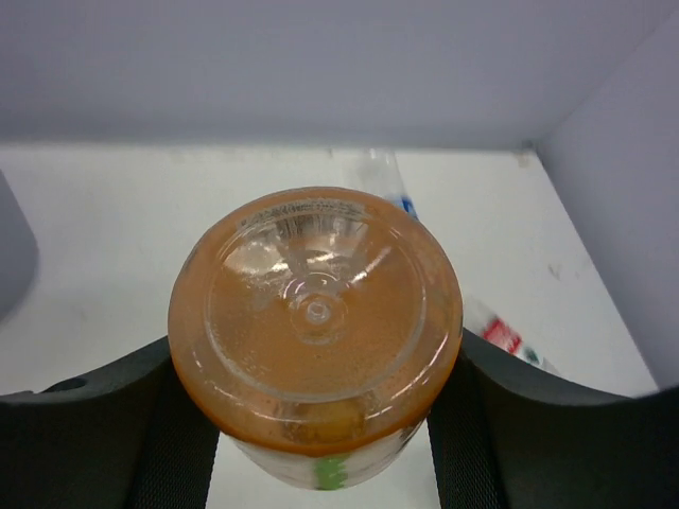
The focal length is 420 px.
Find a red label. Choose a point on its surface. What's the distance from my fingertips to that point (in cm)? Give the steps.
Where the fingertips would meet: at (323, 326), depth ≈ 14.8 cm
Red label: at (499, 333), depth ≈ 52.8 cm
Ahead = object depth - fingertip depth = 52.8 - 14.8 = 38.0 cm
Right of the fingertips ≈ 20.4 cm
Down from the fingertips ≈ 7.2 cm
Total distance = √(ahead² + right² + down²) = √(38.0² + 20.4² + 7.2²) = 43.7 cm
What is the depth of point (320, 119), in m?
0.673
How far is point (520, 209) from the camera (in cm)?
73.0
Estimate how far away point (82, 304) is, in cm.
46.6
